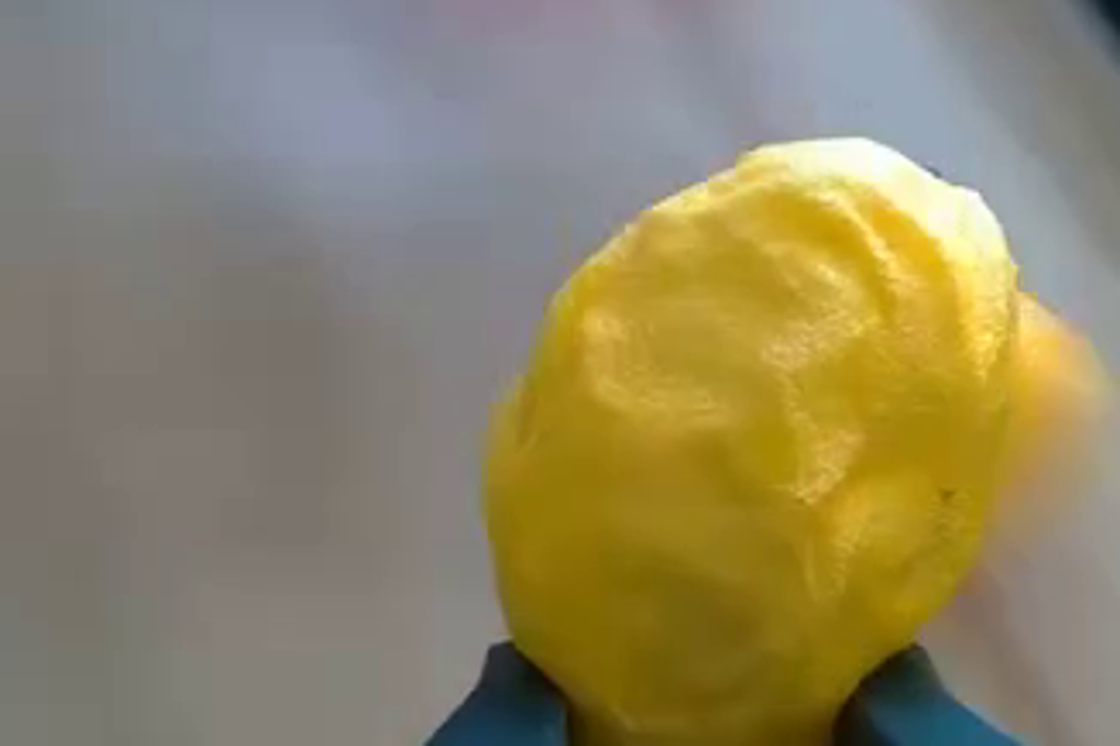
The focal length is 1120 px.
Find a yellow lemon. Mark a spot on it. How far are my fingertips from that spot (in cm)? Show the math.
Where the fingertips would meet: pixel (729, 693), depth ≈ 10.9 cm
Yellow lemon: pixel (754, 448), depth ≈ 8.8 cm
Forward = object depth - fingertip depth = 8.8 - 10.9 = -2.1 cm
Right of the fingertips ≈ 0.0 cm
Down from the fingertips ≈ -2.3 cm
Distance = √(forward² + right² + down²) = √((-2.1)² + 0.0² + (-2.3)²) = 3.1 cm
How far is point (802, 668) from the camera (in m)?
0.090
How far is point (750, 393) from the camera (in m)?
0.089
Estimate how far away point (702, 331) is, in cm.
9.2
